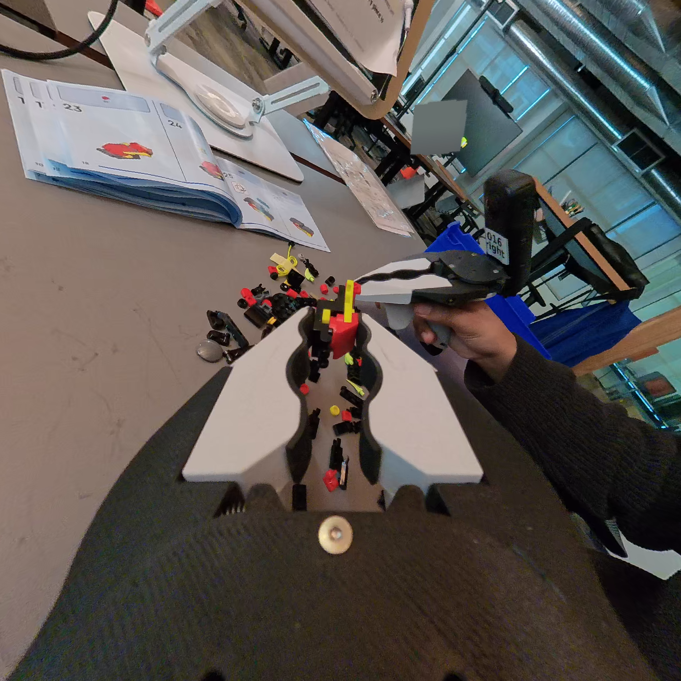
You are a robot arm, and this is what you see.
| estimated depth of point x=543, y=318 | 192.3 centimetres |
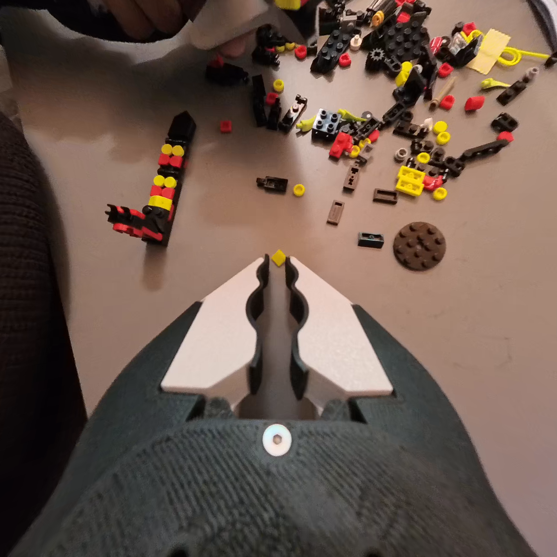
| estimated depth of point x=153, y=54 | 19.0 centimetres |
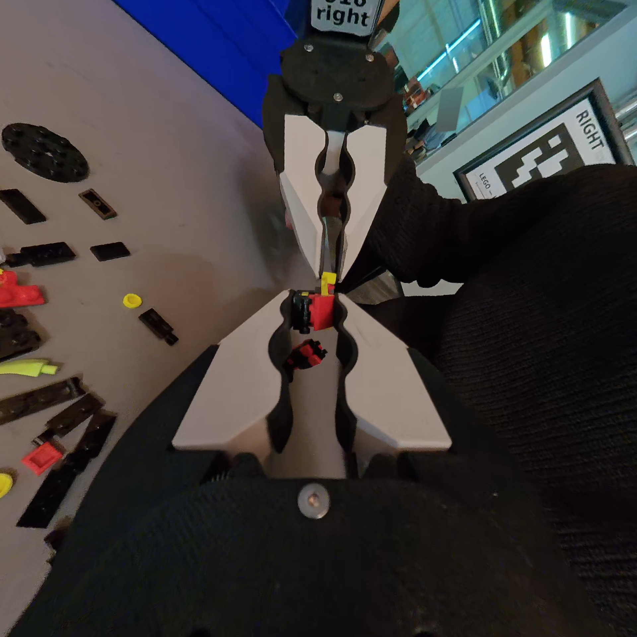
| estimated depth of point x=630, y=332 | 17.8 centimetres |
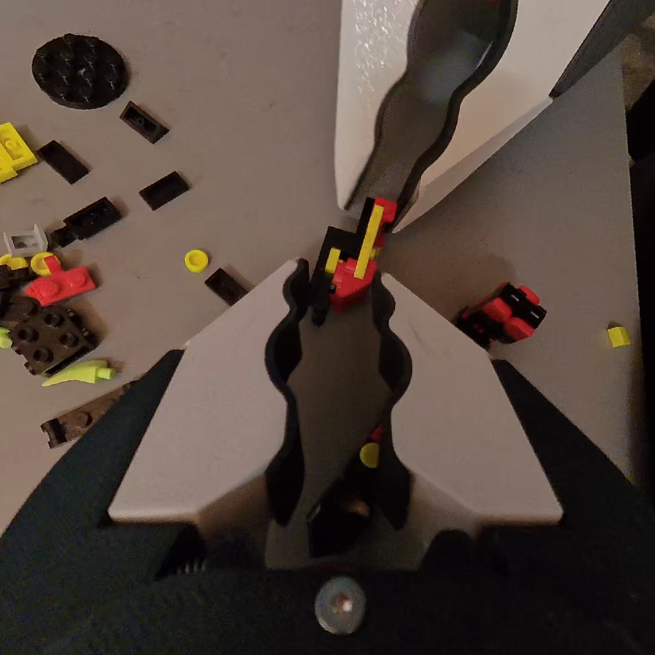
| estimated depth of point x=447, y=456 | 7.2 centimetres |
